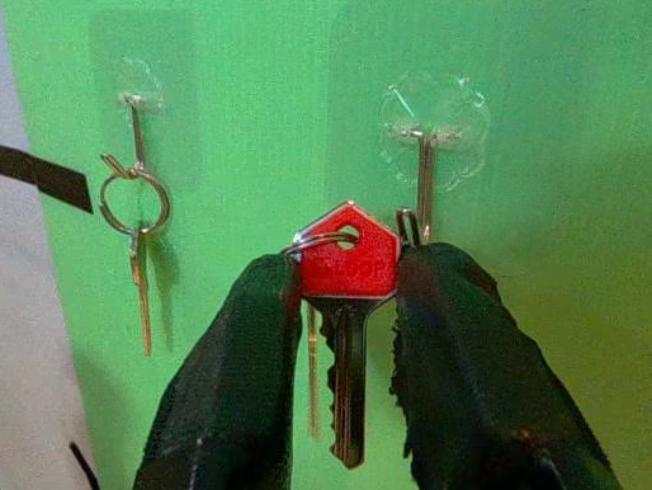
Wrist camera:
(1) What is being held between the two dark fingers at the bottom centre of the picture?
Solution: A red-headed key
(2) Estimate the camera's range to the surface at [61, 330]. Tell me briefly.
Solution: Somewhere near 25.7 cm.
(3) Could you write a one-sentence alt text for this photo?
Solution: Two dark gripper fingers hold a key with a red head in front of a green panel fitted with clear adhesive hooks.
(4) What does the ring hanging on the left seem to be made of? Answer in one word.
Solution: Metal
(5) What's the z-distance of the surface at [221, 201] from the camera? Tell me briefly.
Solution: Depth: 14.6 cm.
(6) Which one's further back, the green wall panel at [613, 174] or the red-headed key at [346, 267]? Answer in a sentence.
Solution: The red-headed key is further.
